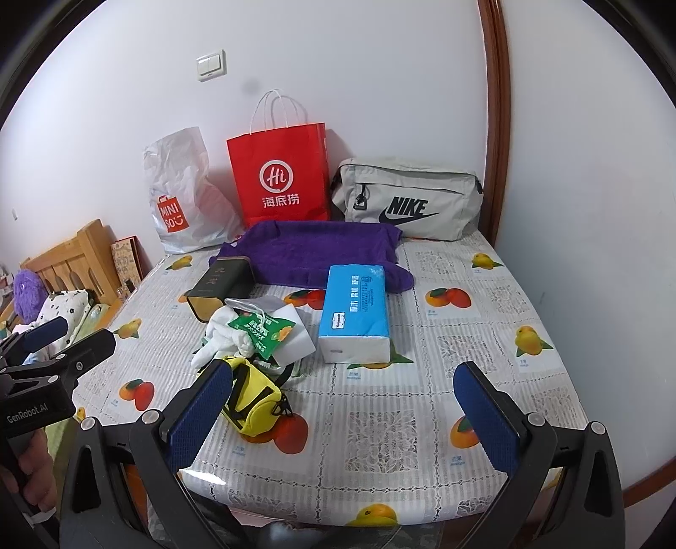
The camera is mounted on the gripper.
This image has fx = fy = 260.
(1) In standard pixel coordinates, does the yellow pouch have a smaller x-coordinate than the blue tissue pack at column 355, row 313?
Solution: Yes.
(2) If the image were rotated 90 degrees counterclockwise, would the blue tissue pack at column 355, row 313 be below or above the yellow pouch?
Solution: Above.
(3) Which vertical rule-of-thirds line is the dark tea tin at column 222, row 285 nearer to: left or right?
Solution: Left.
